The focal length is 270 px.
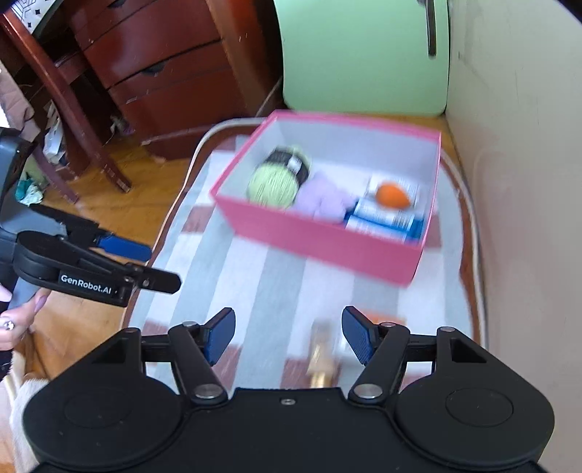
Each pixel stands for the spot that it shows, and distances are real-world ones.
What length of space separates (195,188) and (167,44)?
0.30m

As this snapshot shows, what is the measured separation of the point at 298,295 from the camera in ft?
1.17

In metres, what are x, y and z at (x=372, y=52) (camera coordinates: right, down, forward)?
(0.173, -0.408, 0.424)

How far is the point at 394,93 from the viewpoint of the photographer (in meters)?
0.49

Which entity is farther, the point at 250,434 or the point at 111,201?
the point at 111,201

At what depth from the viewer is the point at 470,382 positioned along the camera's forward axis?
5.1 cm

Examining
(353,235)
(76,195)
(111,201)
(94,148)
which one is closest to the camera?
(353,235)

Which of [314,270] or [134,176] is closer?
[314,270]

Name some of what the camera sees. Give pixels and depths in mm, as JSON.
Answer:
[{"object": "green yarn ball", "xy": [271, 182], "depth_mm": 387}, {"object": "pink box", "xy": [320, 239], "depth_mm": 315}, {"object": "orange ball", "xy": [391, 194], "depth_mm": 348}, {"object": "dark wooden drawer chest", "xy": [146, 73], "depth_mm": 401}, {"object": "gold cap", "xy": [320, 358], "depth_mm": 277}, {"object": "purple plush", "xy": [323, 199], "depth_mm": 379}]

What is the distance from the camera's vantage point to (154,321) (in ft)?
1.26

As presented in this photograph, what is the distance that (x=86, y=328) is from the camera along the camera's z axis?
0.41 meters

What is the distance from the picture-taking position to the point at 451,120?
44.7 centimetres

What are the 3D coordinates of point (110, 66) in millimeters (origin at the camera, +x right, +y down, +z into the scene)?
(-376, -390, 376)

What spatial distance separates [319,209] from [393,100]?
1.166 feet

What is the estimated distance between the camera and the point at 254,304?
1.195 ft

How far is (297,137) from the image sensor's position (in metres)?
0.44

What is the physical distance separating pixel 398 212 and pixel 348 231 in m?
0.13

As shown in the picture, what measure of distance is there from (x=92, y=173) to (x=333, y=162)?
868 mm
